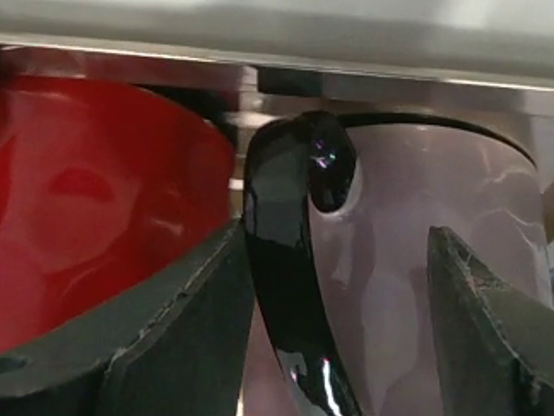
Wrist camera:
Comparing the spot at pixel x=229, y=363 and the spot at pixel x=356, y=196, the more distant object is the spot at pixel x=356, y=196.
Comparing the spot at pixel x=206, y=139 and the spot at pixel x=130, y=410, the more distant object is the spot at pixel x=206, y=139.
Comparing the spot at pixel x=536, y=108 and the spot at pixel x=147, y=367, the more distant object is the spot at pixel x=536, y=108.
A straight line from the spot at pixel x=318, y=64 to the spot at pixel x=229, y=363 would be 61 mm long.
